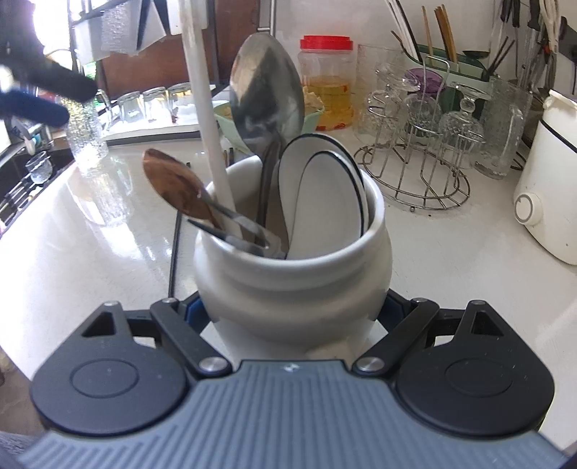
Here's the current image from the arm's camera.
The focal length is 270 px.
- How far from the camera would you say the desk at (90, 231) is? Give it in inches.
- 10.3 in
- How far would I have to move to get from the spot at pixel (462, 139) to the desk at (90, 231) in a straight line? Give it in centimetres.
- 48.9 cm
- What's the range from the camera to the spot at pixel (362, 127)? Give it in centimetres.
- 43.8 cm
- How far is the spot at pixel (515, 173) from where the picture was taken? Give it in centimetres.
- 35.7 cm
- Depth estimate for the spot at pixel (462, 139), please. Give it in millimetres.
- 285 mm
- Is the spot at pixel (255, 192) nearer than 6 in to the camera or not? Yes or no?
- yes
